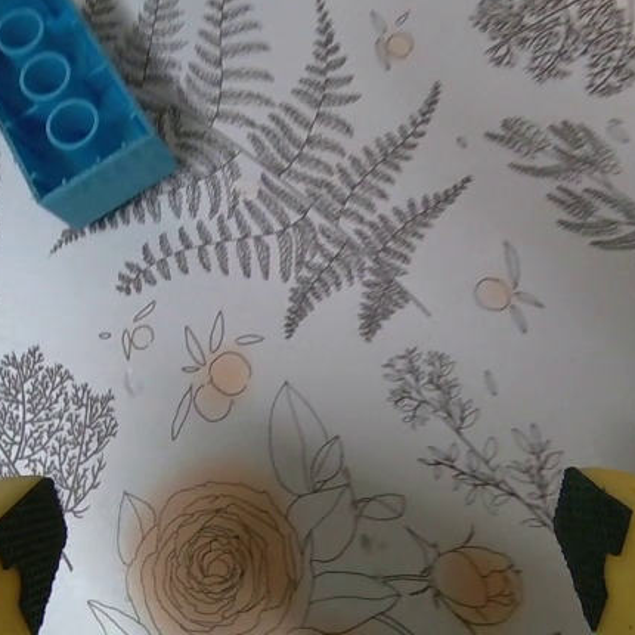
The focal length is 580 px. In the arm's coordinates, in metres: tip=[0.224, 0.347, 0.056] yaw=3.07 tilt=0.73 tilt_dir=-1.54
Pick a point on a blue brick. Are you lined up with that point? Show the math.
Blue brick: at (55, 81)
Going straight down, the gripper lands at: (325, 484)
Gap right in the image ≈ -0.065 m
Gap up in the image ≈ 0.100 m
Image right, in the arm's axes = (cos(yaw), sin(yaw)) = (cos(3.07), sin(3.07)) = (-0.997, 0.072)
Image up, in the arm's axes = (-sin(yaw), cos(yaw)) = (-0.072, -0.997)
Move = gap right × image right + gap up × image up = -0.065 × (-0.997, 0.072) + 0.100 × (-0.072, -0.997) = (0.058, -0.104) m
Target = tip + move = (0.224, 0.347) + (0.058, -0.104) = (0.282, 0.243) m
Distance to move = √(0.058² + (-0.104)²) = 0.119 m
Lined up (within 0.02 m)? 0.119 ≥ 0.02, so no
